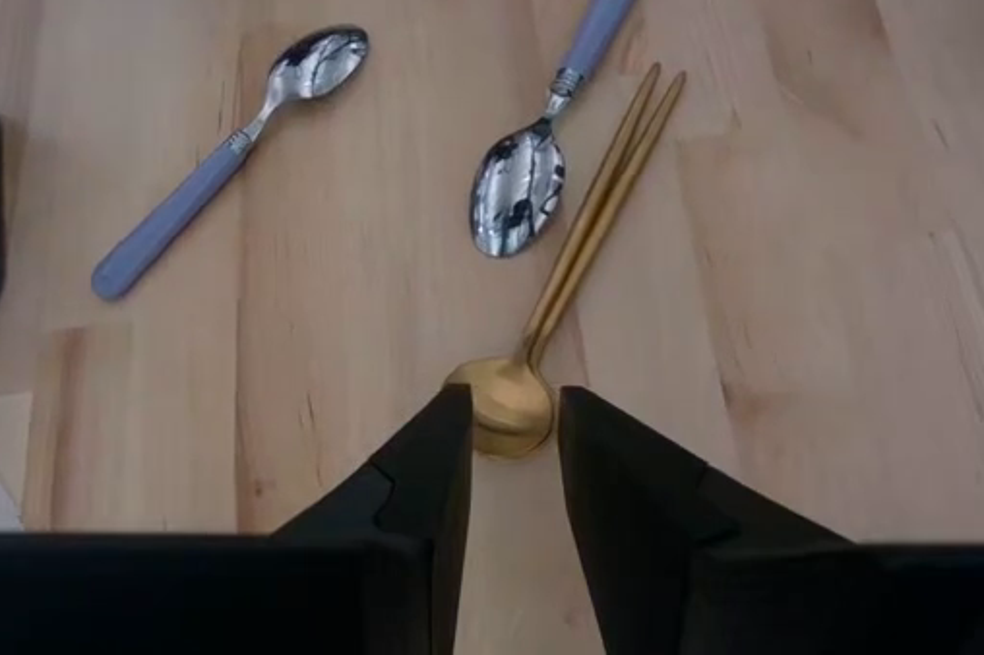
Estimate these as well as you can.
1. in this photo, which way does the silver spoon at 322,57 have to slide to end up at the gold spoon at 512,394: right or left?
Right.
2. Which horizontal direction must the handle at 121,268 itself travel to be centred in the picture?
Right.
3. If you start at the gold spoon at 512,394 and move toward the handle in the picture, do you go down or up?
Up.
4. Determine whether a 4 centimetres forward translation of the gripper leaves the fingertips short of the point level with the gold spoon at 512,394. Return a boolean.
True
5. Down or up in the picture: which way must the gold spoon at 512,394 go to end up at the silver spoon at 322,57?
Up.
